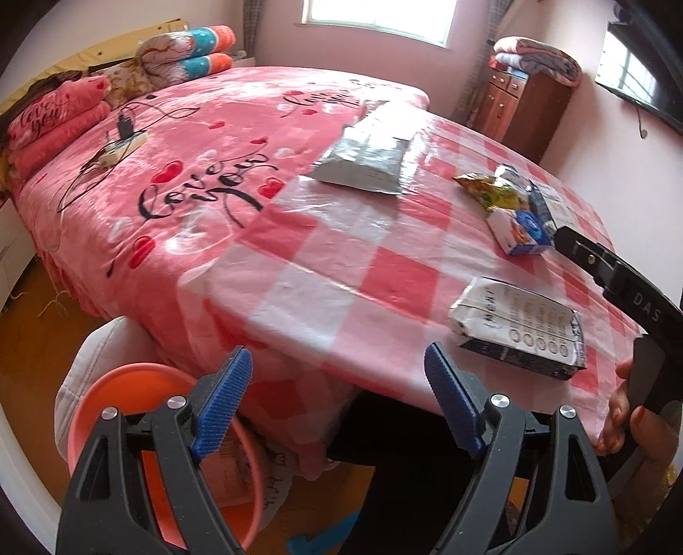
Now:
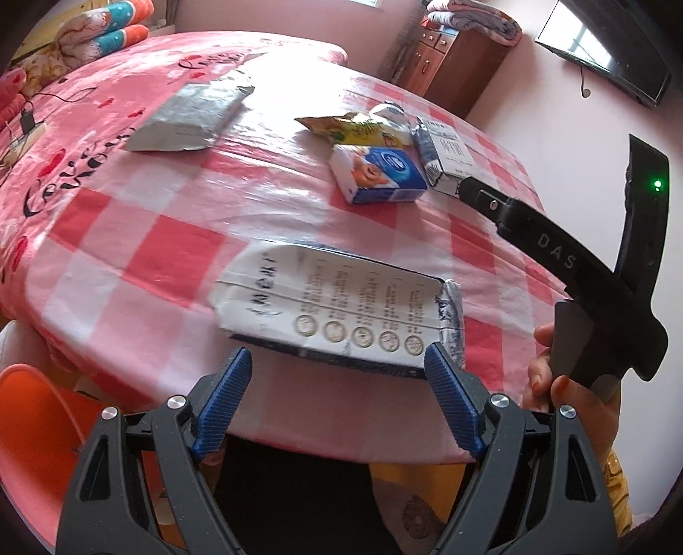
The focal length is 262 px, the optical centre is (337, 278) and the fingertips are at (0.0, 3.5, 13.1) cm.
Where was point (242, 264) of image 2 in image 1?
[474, 293]
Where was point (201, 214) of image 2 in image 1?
[415, 251]
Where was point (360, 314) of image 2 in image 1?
[537, 330]
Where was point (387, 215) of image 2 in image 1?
[528, 264]
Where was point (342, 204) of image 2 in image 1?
[502, 254]
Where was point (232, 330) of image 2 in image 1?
[476, 338]
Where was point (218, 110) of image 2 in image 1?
[396, 161]
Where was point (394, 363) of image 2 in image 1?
[556, 360]
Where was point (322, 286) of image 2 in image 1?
[518, 311]
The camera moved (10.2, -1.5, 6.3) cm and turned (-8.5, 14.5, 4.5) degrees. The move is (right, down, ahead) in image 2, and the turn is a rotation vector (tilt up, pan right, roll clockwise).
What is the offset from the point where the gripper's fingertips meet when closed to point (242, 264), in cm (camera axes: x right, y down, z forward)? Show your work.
Match in image 1: (474, 293)
Lens distortion: too large to triangulate
Estimated depth ≈ 12.8 cm
Right of the camera ≈ -4.9 cm
Down from the camera ≈ -0.7 cm
Offset = (right, down, depth) − fingertips = (-4.9, -0.7, 12.8) − (0.0, 3.5, 13.1) = (-4.9, -4.2, -0.3) cm
Would the fingertips close on that exact spot? no
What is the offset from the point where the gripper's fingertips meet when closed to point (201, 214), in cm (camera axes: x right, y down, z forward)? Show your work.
Match in image 1: (415, 251)
Lens distortion: too large to triangulate
Estimated depth ≈ 16.1 cm
Right of the camera ≈ -9.5 cm
Down from the camera ≈ -4.5 cm
Offset = (right, down, depth) − fingertips = (-9.5, -4.5, 16.1) − (0.0, 3.5, 13.1) = (-9.5, -8.0, 3.0) cm
Would the fingertips close on that exact spot? no
